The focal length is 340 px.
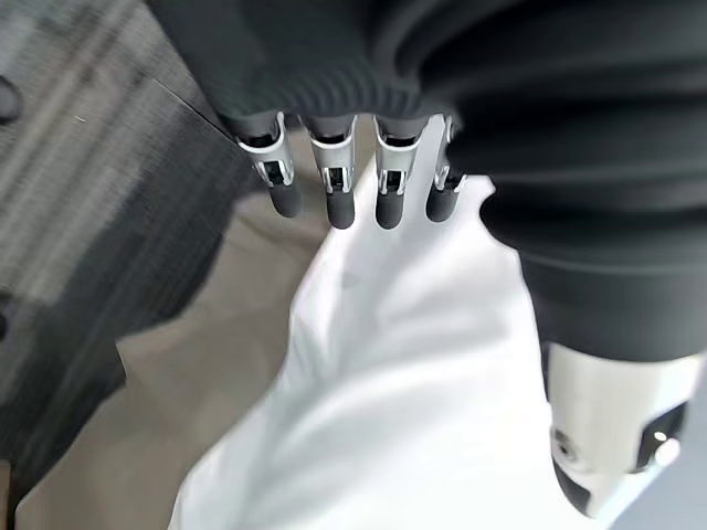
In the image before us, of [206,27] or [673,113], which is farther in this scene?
[206,27]

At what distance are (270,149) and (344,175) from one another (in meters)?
0.040

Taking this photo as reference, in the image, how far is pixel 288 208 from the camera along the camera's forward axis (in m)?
0.161

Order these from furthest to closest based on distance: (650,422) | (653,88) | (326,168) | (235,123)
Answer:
(326,168) > (235,123) > (650,422) > (653,88)

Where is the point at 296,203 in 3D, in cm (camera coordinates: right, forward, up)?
(-3.0, 16.1, 3.8)

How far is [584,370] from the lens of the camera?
0.207 ft

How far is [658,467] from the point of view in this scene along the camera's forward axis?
68 mm

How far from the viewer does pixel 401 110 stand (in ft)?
0.237

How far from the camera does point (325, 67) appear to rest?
66 millimetres

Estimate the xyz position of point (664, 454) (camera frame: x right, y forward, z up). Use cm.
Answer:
(5.7, 6.5, -3.2)

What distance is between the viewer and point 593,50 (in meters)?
0.040

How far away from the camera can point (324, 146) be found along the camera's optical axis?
0.447 feet

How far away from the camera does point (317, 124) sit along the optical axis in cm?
12.0

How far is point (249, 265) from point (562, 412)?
0.340 m

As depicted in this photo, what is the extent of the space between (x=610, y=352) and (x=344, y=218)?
0.459ft

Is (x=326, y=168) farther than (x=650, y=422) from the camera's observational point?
Yes

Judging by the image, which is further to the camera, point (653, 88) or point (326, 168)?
point (326, 168)

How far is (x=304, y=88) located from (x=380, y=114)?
17 millimetres

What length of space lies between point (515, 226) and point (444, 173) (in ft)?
0.279

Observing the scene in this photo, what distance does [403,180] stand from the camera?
151 millimetres

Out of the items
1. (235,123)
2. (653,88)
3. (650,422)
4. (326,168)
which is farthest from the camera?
(326,168)

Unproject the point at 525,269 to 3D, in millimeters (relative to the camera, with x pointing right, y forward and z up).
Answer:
(31, 65, 3)

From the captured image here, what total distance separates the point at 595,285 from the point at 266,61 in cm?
7.2
